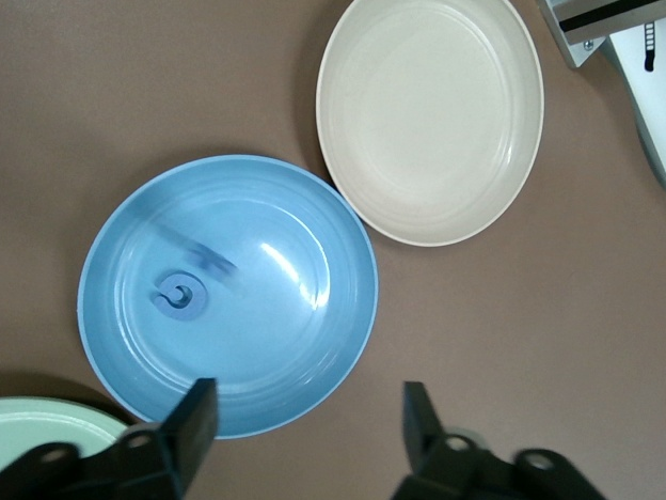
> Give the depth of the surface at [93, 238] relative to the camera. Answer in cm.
26.2 cm
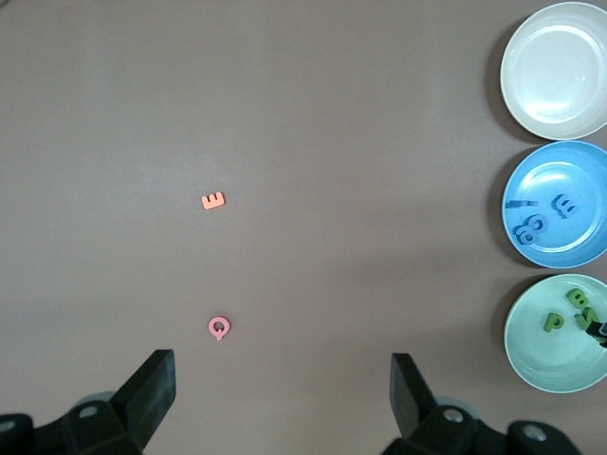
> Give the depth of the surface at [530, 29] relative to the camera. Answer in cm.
54.5 cm
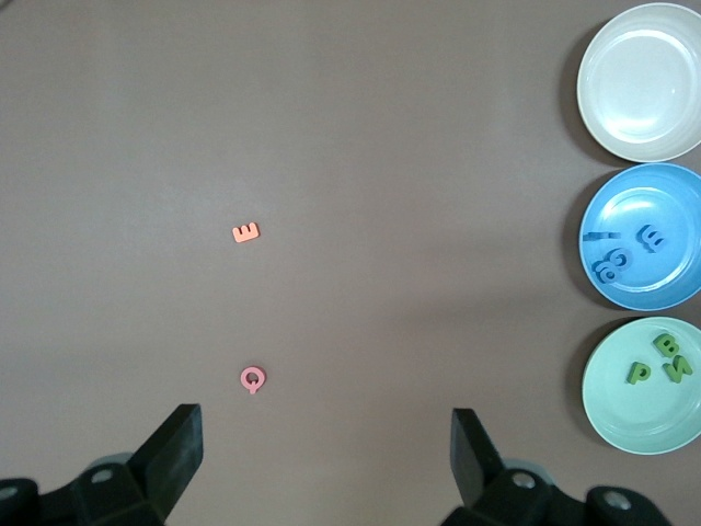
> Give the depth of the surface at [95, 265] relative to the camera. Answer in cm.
57.9 cm
